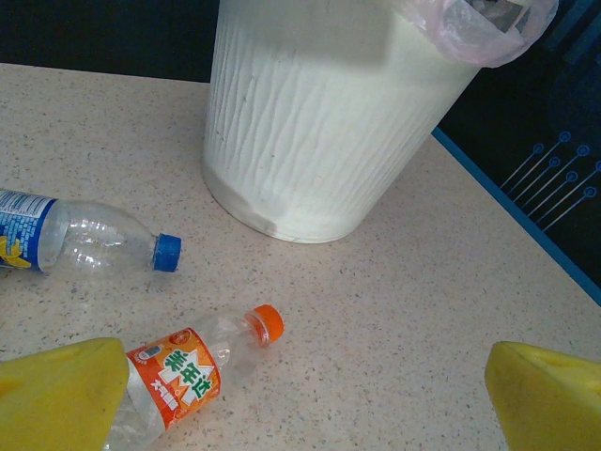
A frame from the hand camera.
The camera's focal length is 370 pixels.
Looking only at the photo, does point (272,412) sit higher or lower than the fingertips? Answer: In the photo, point (272,412) appears lower than the fingertips.
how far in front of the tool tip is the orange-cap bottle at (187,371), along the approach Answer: Moving straight along its axis, the tool tip reaches the level of the orange-cap bottle at (187,371) after 89 mm.
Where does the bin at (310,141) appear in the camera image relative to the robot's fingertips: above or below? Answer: The bin at (310,141) appears above the robot's fingertips in the camera image.
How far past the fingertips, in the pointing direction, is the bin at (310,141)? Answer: In the pointing direction, the distance still to close between the jaws and the bin at (310,141) is 235 mm.
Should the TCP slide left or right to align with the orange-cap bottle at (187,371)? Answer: To center on the orange-cap bottle at (187,371), the arm must translate left.
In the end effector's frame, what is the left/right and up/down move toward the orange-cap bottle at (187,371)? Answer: The in-plane displacement from the gripper axis to the orange-cap bottle at (187,371) amounts to 72 mm left and 108 mm down.
